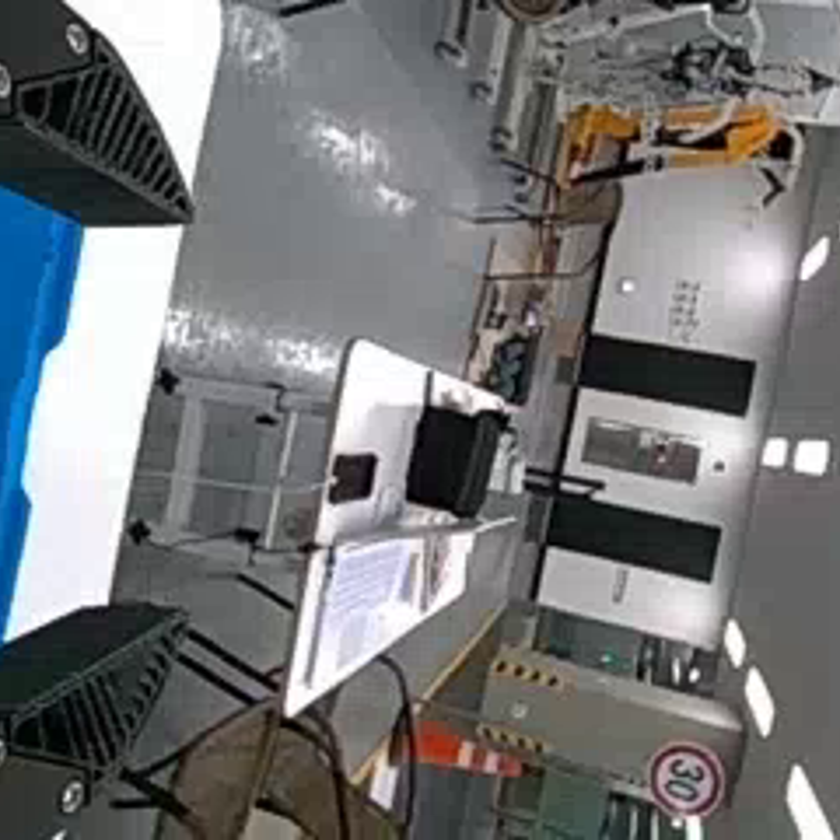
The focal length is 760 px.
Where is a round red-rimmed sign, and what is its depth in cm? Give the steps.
Location: (687, 775)
Edges: (652, 780), (722, 780)
Size in the image = 722 - 652 = 70 px
Actual size ≈ 41.2 cm
Distance from the camera = focal length × actual size / size in the image = 760 × 41.2 / 70 = 447.3 cm
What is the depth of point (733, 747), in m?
7.06
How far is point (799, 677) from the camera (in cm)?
575.4
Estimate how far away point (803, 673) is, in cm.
563.3
